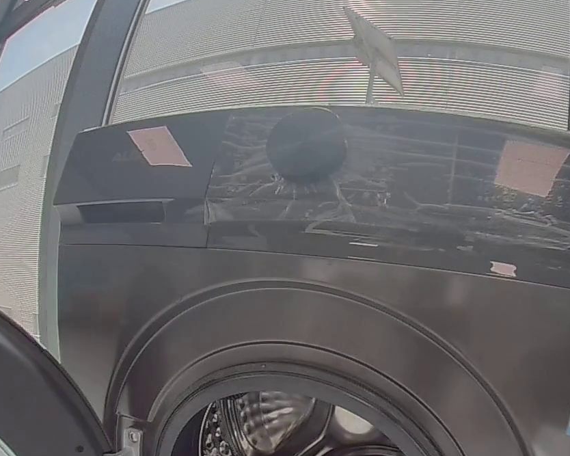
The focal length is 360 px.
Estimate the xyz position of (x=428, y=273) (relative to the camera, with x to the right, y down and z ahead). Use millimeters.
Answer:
(101, 30, 242)

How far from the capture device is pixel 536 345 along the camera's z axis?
0.203m

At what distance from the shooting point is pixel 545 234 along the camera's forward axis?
205 mm

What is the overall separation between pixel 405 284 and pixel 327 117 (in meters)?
0.142

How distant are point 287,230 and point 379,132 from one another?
101 millimetres

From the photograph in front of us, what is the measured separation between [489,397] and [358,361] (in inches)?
4.24

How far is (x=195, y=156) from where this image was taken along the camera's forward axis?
1.071 feet

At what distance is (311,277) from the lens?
0.277 metres

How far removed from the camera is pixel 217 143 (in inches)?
12.60

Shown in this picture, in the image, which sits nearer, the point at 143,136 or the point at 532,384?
the point at 532,384

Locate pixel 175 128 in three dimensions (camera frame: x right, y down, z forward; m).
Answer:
(-0.101, -0.091, 0.346)

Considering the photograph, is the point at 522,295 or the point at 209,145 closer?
the point at 522,295

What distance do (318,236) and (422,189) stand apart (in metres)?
0.084

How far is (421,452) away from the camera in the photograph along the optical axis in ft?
0.765

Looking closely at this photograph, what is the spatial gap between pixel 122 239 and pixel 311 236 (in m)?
0.190

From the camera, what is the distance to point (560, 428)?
0.183 m

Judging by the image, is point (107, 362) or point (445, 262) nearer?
point (445, 262)

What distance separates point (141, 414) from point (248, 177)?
0.827 feet

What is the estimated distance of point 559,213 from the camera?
0.205m

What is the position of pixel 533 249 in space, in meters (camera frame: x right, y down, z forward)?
(0.168, 0.006, 0.209)

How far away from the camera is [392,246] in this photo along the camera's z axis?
0.830 ft
